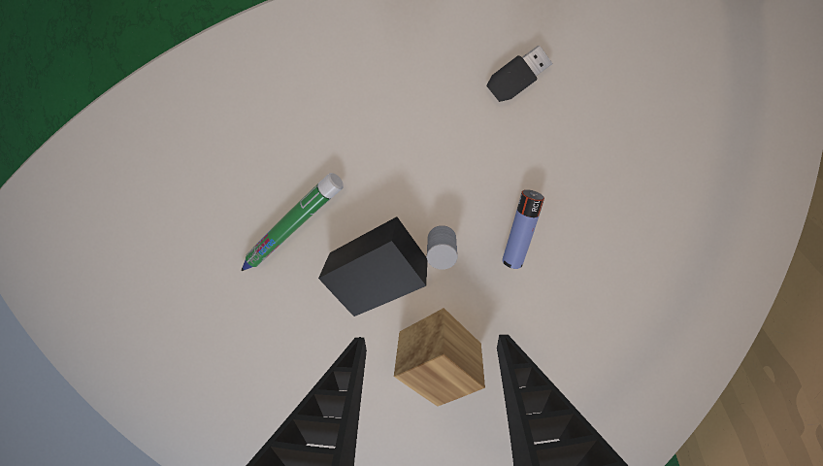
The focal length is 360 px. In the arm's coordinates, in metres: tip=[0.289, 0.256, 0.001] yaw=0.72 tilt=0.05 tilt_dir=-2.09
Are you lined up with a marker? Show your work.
Marker: at (294, 219)
Going straight down, the gripper lands at: (435, 220)
Error right in the picture ≈ -0.088 m
Error up in the picture ≈ 0.008 m
Picture right, in the arm's axes = (cos(yaw), sin(yaw)) = (cos(0.72), sin(0.72)) = (0.752, 0.659)
Picture up, in the arm's axes = (-sin(yaw), cos(yaw)) = (-0.659, 0.752)
Move = error right × picture right + error up × picture up = -0.088 × (0.752, 0.659) + 0.008 × (-0.659, 0.752) = (-0.071, -0.052) m
Goal = tip + move = (0.289, 0.256) + (-0.071, -0.052) = (0.218, 0.204) m
Length of the move = √((-0.071)² + (-0.052)²) = 0.088 m
Lined up (within 0.02 m)? 0.088 ≥ 0.02, so no
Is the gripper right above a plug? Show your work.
Plug: at (518, 74)
Going straight down, the gripper lands at: (435, 220)
Error right in the picture ≈ 0.044 m
Error up in the picture ≈ 0.093 m
Picture right, in the arm's axes = (cos(yaw), sin(yaw)) = (cos(0.72), sin(0.72)) = (0.752, 0.659)
Picture up, in the arm's axes = (-sin(yaw), cos(yaw)) = (-0.659, 0.752)
Move = error right × picture right + error up × picture up = 0.044 × (0.752, 0.659) + 0.093 × (-0.659, 0.752) = (-0.028, 0.099) m
Goal = tip + move = (0.289, 0.256) + (-0.028, 0.099) = (0.261, 0.355) m
Length of the move = √((-0.028)² + 0.099²) = 0.103 m
Lined up (within 0.02 m)? 0.103 ≥ 0.02, so no
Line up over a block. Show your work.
Block: at (376, 268)
Going straight down, the gripper lands at: (435, 220)
Error right in the picture ≈ -0.035 m
Error up in the picture ≈ -0.016 m
Picture right, in the arm's axes = (cos(yaw), sin(yaw)) = (cos(0.72), sin(0.72)) = (0.752, 0.659)
Picture up, in the arm's axes = (-sin(yaw), cos(yaw)) = (-0.659, 0.752)
Move = error right × picture right + error up × picture up = -0.035 × (0.752, 0.659) + (-0.016) × (-0.659, 0.752) = (-0.016, -0.035) m
Goal = tip + move = (0.289, 0.256) + (-0.016, -0.035) = (0.273, 0.221) m
Length of the move = √((-0.016)² + (-0.035)²) = 0.038 m
Lined up already (within 0.02 m)? 0.038 ≥ 0.02, so no
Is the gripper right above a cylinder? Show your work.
Cylinder: at (442, 248)
Going straight down, the gripper lands at: (435, 220)
Error right in the picture ≈ 0.005 m
Error up in the picture ≈ -0.005 m
Picture right, in the arm's axes = (cos(yaw), sin(yaw)) = (cos(0.72), sin(0.72)) = (0.752, 0.659)
Picture up, in the arm's axes = (-sin(yaw), cos(yaw)) = (-0.659, 0.752)
Move = error right × picture right + error up × picture up = 0.005 × (0.752, 0.659) + (-0.005) × (-0.659, 0.752) = (0.007, 0.000) m
Goal = tip + move = (0.289, 0.256) + (0.007, 0.000) = (0.296, 0.256) m
Length of the move = √(0.007² + 0.000²) = 0.007 m
Lined up (within 0.02 m)? 0.007 < 0.02, so yes
